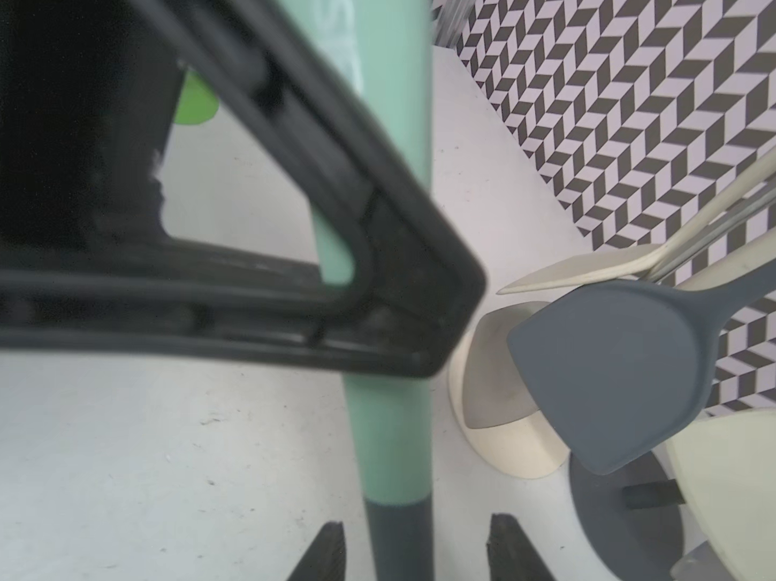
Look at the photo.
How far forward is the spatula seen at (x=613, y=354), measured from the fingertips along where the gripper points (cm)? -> roughly 10.3 cm
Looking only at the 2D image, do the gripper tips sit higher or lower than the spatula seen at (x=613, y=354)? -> lower
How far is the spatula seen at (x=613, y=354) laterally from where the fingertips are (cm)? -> right: 11.3 cm
